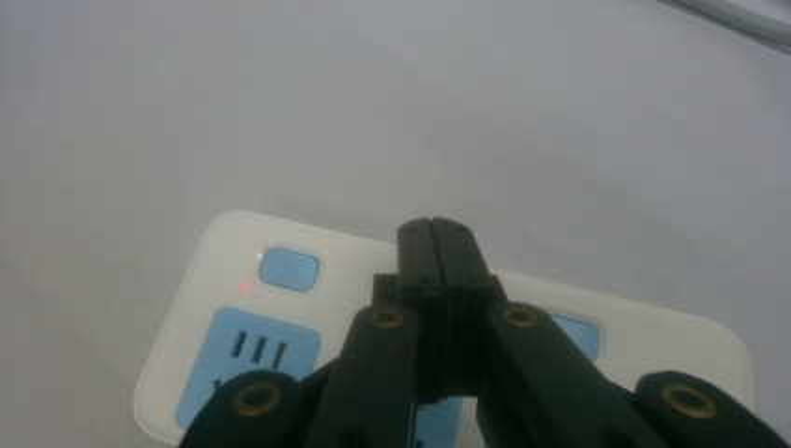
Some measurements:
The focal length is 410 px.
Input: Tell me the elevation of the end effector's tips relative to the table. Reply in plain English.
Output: To bring its tips level with the table, the hand must descend 1.6 in.
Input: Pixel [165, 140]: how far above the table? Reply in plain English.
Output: Relative to the table, the height of pixel [165, 140] is 0.0 in.
